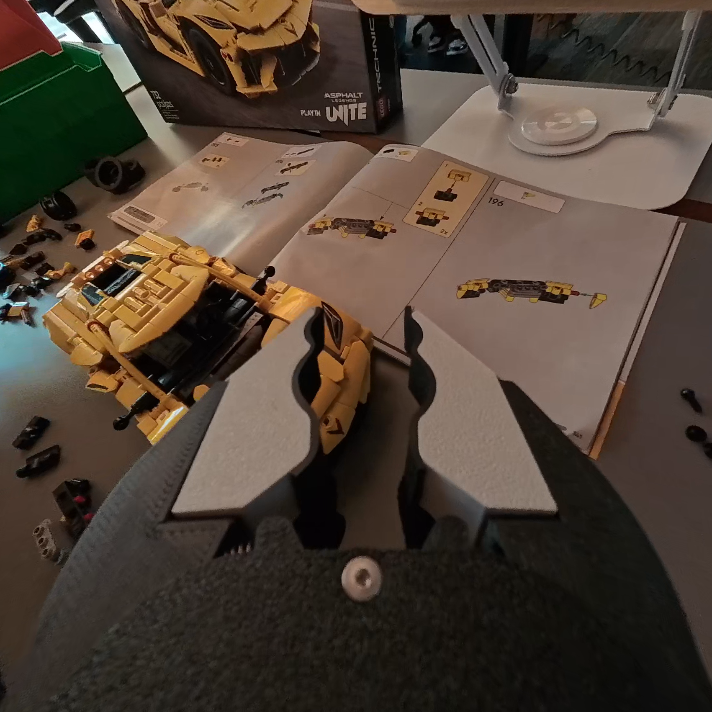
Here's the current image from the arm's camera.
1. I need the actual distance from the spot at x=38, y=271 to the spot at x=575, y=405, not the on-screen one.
About 530 mm
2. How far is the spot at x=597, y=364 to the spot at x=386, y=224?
About 185 mm
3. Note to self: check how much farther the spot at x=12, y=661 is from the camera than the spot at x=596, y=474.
About 122 mm
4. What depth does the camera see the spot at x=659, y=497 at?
About 155 mm
